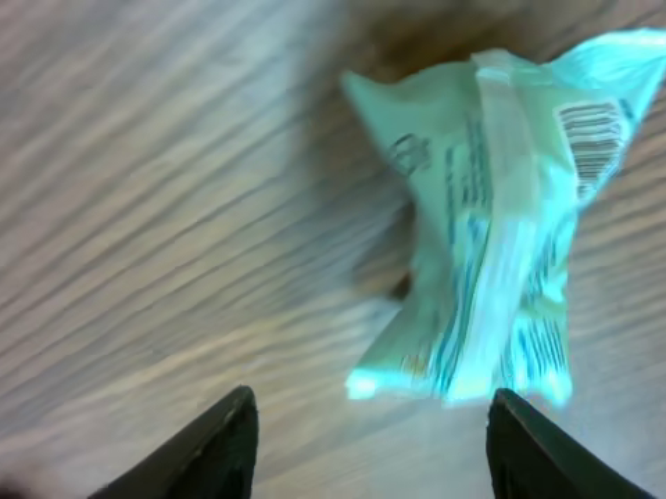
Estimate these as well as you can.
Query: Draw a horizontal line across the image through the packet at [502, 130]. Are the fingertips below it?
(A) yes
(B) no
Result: A
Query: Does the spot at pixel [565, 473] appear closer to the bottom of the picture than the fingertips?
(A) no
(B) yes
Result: B
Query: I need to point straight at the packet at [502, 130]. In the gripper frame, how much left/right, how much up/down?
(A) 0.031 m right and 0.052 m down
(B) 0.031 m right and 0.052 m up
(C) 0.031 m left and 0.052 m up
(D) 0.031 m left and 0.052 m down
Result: B
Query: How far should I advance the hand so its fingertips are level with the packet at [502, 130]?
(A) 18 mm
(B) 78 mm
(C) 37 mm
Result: C
